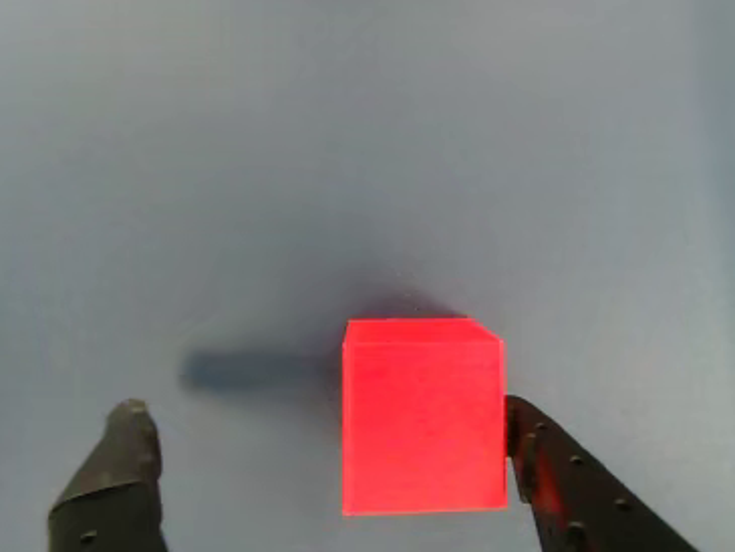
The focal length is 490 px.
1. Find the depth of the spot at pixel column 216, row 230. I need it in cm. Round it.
I'd say 15 centimeters.
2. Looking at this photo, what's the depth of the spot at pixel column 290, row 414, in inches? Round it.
The depth is 6 inches.
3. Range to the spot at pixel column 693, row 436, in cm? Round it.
15 centimeters or so.
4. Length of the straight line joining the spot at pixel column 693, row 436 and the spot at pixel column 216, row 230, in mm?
Around 153 millimeters, point to point.
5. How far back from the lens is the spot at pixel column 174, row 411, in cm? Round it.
The camera is 15 centimeters from the spot at pixel column 174, row 411.
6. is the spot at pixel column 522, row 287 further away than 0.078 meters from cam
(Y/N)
Y
